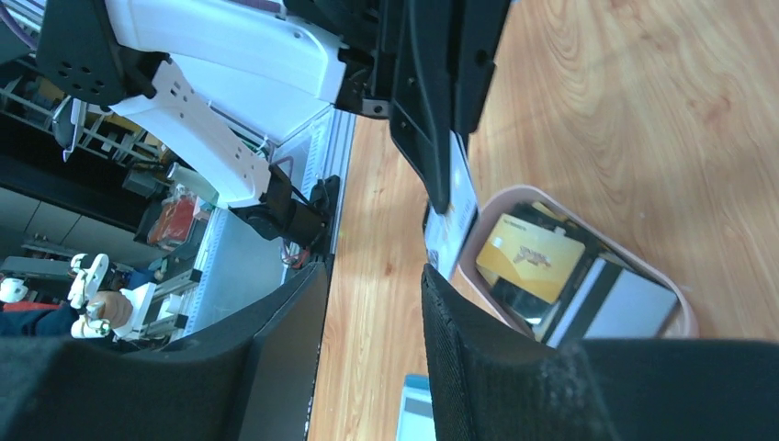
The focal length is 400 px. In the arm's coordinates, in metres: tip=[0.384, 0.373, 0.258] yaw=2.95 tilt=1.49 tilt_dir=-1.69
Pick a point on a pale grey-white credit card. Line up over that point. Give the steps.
Pale grey-white credit card: pixel (447, 229)
Spot straight below the gripper: (581, 378)
Error right in the image ≈ 0.003 m
Error up in the image ≈ 0.044 m
Image right, in the arm's axes = (cos(yaw), sin(yaw)) = (cos(2.95), sin(2.95)) = (-0.982, 0.190)
Image up, in the arm's axes = (-sin(yaw), cos(yaw)) = (-0.190, -0.982)
Move = error right × image right + error up × image up = 0.003 × (-0.982, 0.190) + 0.044 × (-0.190, -0.982) = (-0.011, -0.043) m
Target = tip + move = (0.384, 0.373) + (-0.011, -0.043) = (0.373, 0.330) m
Length of the move = √((-0.011)² + (-0.043)²) = 0.044 m
Already lined up (within 0.02 m)? 0.044 ≥ 0.02, so no
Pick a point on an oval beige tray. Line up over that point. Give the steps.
Oval beige tray: pixel (523, 193)
Spot straight below the gripper: (581, 378)
Error right in the image ≈ 0.002 m
Error up in the image ≈ 0.154 m
Image right, in the arm's axes = (cos(yaw), sin(yaw)) = (cos(2.95), sin(2.95)) = (-0.982, 0.190)
Image up, in the arm's axes = (-sin(yaw), cos(yaw)) = (-0.190, -0.982)
Move = error right × image right + error up × image up = 0.002 × (-0.982, 0.190) + 0.154 × (-0.190, -0.982) = (-0.031, -0.151) m
Target = tip + move = (0.384, 0.373) + (-0.031, -0.151) = (0.353, 0.222) m
Length of the move = √((-0.031)² + (-0.151)²) = 0.154 m
Already lined up (within 0.02 m)? 0.154 ≥ 0.02, so no
